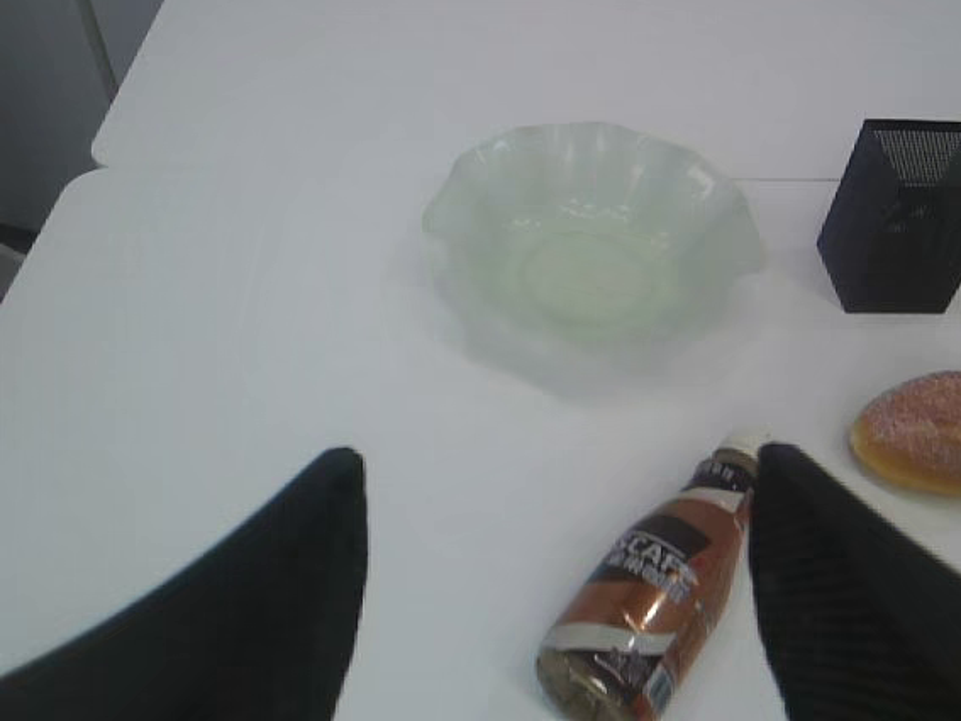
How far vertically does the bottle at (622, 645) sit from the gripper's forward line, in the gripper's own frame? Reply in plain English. Measured in the wrist cam image, the bottle's vertical distance from the end effector's aim line is 18.8 cm down.
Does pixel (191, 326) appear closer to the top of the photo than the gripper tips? Yes.
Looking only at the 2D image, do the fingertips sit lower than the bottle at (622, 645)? No.
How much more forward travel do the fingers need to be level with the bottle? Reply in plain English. Measured along the approach axis, the fingertips are short of the bottle by 16.8 cm.
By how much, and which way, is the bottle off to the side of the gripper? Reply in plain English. To line the gripper up with the bottle, it needs to move 2.9 cm to the right.
